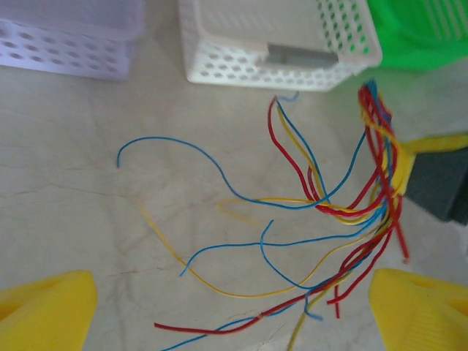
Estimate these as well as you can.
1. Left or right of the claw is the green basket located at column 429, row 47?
Right
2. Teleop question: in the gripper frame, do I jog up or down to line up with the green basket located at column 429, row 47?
Up
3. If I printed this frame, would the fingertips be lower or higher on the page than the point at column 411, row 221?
Lower
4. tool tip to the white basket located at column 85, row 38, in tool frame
11.1 cm left, 7.2 cm up and 17.4 cm forward
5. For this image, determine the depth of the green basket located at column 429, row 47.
33.3 cm
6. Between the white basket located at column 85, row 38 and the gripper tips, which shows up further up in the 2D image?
The white basket located at column 85, row 38
